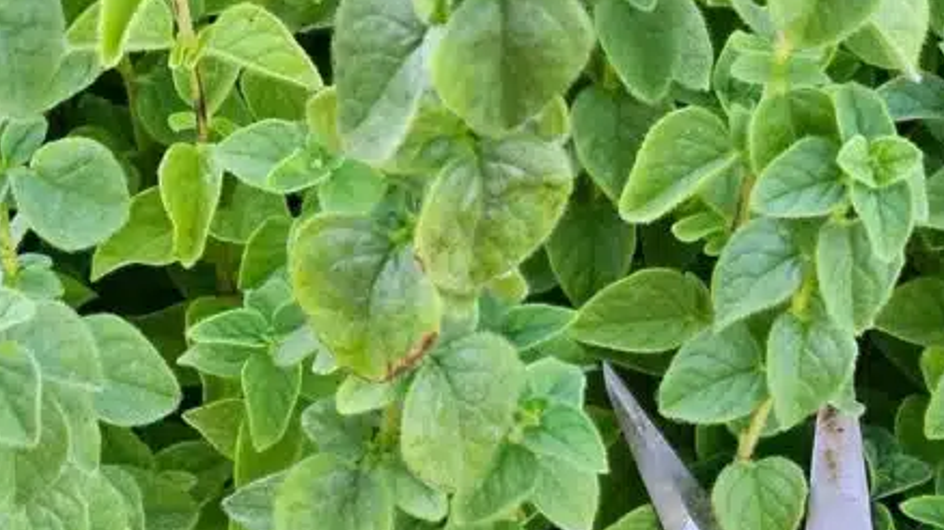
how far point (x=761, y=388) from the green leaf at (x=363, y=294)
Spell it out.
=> seventy-seven millimetres
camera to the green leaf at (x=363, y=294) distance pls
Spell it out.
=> four hundred seventeen millimetres
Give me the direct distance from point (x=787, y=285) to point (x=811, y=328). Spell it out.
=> eight millimetres
